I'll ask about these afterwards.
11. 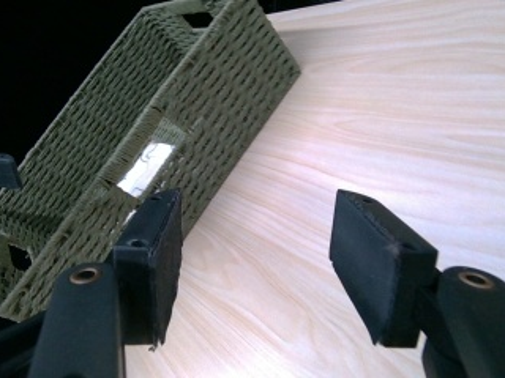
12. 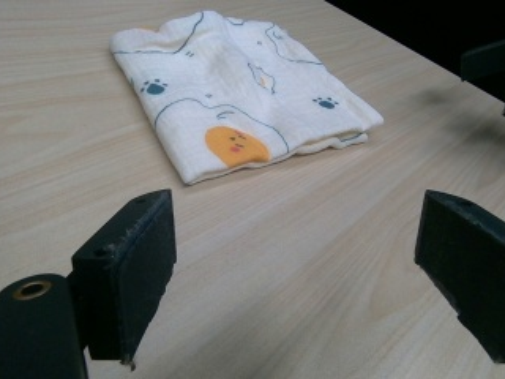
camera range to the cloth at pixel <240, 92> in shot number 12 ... 0.22 m
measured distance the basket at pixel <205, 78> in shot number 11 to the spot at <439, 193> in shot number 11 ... 0.23 m
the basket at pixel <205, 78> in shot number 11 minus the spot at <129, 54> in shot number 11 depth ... -0.18 m
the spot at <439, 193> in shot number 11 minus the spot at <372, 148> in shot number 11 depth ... -0.05 m
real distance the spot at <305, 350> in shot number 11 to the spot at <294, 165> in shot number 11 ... 0.17 m
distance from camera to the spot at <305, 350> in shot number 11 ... 0.24 m
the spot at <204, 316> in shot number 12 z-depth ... 0.13 m
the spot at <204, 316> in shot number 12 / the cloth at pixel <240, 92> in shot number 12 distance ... 0.14 m
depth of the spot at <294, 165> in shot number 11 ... 0.34 m
